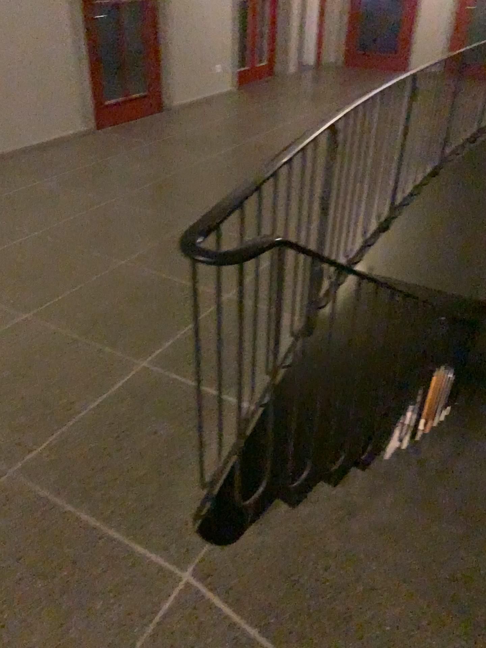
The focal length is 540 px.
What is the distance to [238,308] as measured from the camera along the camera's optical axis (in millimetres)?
2182

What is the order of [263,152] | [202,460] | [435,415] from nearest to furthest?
[202,460] < [435,415] < [263,152]

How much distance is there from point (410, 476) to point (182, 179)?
9.20 feet

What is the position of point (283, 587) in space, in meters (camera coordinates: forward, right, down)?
(1.42, 0.11, 0.71)

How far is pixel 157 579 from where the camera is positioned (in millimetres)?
1433

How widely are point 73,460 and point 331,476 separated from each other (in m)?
0.93

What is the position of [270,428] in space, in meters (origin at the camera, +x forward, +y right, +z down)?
(1.85, 0.10, 0.38)

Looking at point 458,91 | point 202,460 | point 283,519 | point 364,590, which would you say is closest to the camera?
point 364,590

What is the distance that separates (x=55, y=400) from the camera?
2.03 meters

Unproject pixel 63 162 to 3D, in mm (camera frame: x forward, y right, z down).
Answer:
(4535, -1506, -1306)

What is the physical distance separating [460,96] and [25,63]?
141 inches

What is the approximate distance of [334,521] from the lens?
1.64m

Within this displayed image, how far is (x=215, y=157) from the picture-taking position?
472 centimetres

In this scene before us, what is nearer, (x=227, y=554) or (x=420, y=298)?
(x=227, y=554)

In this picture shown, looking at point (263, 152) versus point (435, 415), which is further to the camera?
point (263, 152)

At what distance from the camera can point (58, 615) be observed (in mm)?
1350

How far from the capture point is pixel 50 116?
4.88 metres

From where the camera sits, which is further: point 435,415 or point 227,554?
point 435,415

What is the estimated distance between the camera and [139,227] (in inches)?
134

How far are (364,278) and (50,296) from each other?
1.66 m

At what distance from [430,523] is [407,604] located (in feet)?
1.94

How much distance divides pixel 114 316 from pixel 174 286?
1.28 feet

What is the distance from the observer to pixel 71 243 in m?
3.20
